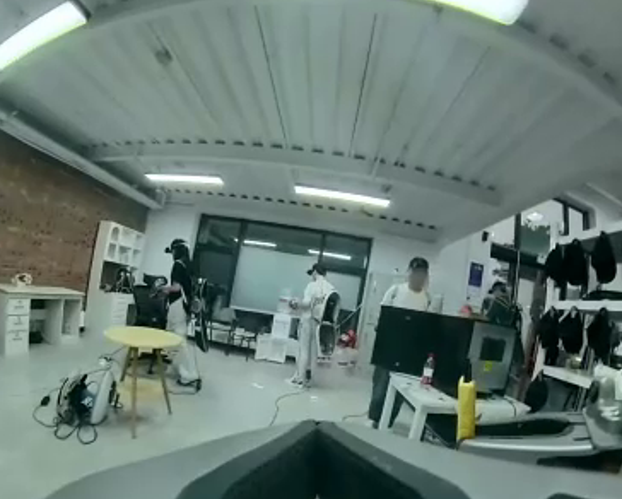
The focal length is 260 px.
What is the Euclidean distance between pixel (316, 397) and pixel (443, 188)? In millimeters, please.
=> Roughly 2904 mm
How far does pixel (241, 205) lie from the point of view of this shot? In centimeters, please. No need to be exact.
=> Roughly 492 cm
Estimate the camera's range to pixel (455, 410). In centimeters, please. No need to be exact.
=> Roughly 113 cm
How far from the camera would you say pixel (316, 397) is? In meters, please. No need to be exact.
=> Roughly 2.72 m
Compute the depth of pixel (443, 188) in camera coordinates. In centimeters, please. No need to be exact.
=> Roughly 290 cm
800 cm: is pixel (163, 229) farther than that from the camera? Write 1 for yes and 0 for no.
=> 0
